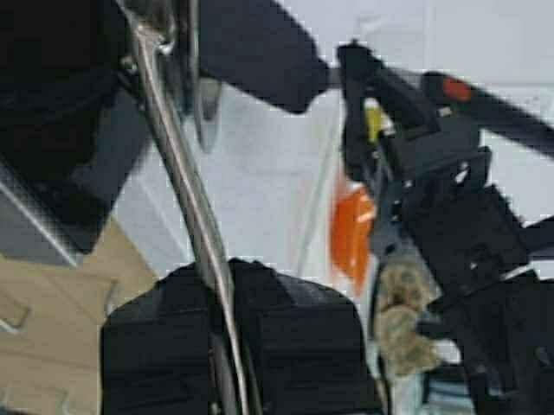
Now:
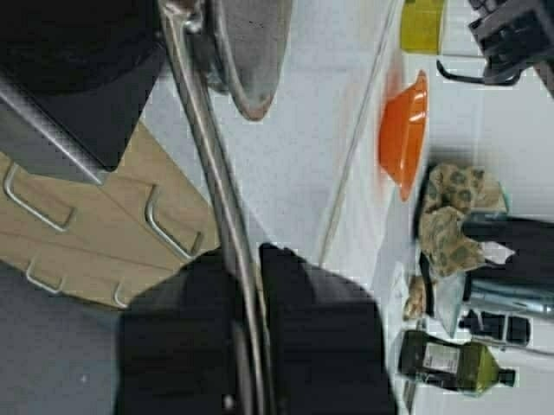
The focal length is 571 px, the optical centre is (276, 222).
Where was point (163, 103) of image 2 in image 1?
[135, 198]
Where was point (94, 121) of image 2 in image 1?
[74, 207]
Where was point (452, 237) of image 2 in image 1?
[406, 336]
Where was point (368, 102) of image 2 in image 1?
[319, 203]
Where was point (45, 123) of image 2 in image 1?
[30, 207]
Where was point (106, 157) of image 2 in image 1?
[84, 241]
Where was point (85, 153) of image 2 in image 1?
[64, 236]
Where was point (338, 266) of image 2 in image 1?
hidden
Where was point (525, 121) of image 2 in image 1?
hidden
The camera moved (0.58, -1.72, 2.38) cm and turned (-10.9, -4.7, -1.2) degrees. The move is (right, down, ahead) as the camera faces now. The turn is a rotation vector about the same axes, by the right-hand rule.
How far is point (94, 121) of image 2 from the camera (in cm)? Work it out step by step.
Same point in image 1: (74, 207)
Lens distortion: small
Without the rotation = (74, 207) rotated by (10.9, 4.7, 1.2) degrees = (123, 94)
Parallax in x = 123 - 94 = 29 px
Pixels from centre = 123 - 276 = -153 px
Depth = (focal length · move right - pixels from centre · move ahead) / parallax = (571 · 0.58 - (-153) · 2.38) / 29 = (331.18 - (-364.14)) / 29 = 695.32 / 29 = 24.0 cm
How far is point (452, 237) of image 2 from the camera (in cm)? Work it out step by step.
Same point in image 1: (406, 336)
Lens distortion: small
Without the rotation = (406, 336) rotated by (10.9, 4.7, 1.2) degrees = (452, 230)
Parallax in y = 230 - 237 = -7 px, too small to triangulate
Estimated depth ≈ 143.4 cm
